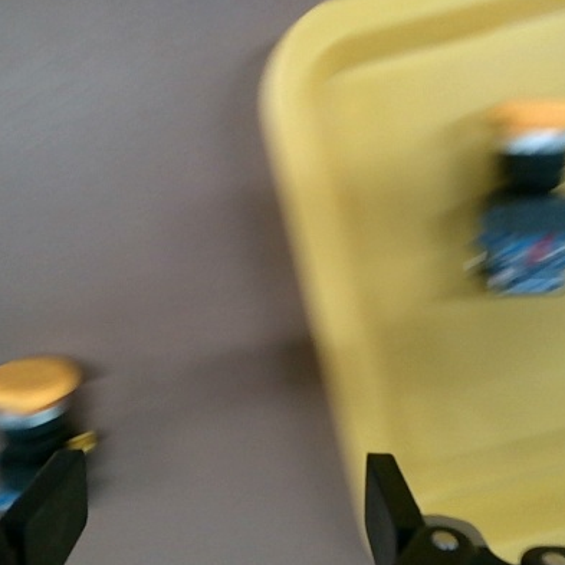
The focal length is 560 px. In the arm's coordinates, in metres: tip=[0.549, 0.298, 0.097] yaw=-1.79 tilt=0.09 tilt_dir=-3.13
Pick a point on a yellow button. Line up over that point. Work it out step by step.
Yellow button: at (23, 387)
Spot straight below the gripper: (238, 354)
Error right in the image ≈ -0.091 m
Error up in the image ≈ -0.003 m
Image right, in the arm's axes = (cos(yaw), sin(yaw)) = (cos(-1.79), sin(-1.79)) = (-0.217, -0.976)
Image up, in the arm's axes = (-sin(yaw), cos(yaw)) = (0.976, -0.217)
Move = error right × image right + error up × image up = -0.091 × (-0.217, -0.976) + (-0.003) × (0.976, -0.217) = (0.017, 0.089) m
New position = tip + move = (0.549, 0.298) + (0.017, 0.089) = (0.566, 0.387) m
Distance to move = √(0.017² + 0.089²) = 0.091 m
Lined up already (within 0.02 m)? 0.091 ≥ 0.02, so no
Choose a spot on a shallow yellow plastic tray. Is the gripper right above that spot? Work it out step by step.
Shallow yellow plastic tray: at (559, 419)
Spot straight below the gripper: (238, 354)
Error right in the image ≈ 0.159 m
Error up in the image ≈ -0.038 m
Image right, in the arm's axes = (cos(yaw), sin(yaw)) = (cos(-1.79), sin(-1.79)) = (-0.217, -0.976)
Image up, in the arm's axes = (-sin(yaw), cos(yaw)) = (0.976, -0.217)
Move = error right × image right + error up × image up = 0.159 × (-0.217, -0.976) + (-0.038) × (0.976, -0.217) = (-0.072, -0.147) m
New position = tip + move = (0.549, 0.298) + (-0.072, -0.147) = (0.477, 0.151) m
Distance to move = √((-0.072)² + (-0.147)²) = 0.164 m
Lined up (within 0.02 m)? 0.164 ≥ 0.02, so no
